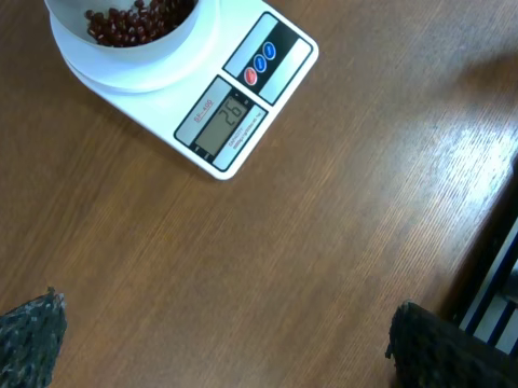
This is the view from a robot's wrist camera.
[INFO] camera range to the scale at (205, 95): 303 millimetres
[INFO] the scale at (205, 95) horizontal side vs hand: left
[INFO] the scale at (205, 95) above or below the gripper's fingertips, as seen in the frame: above
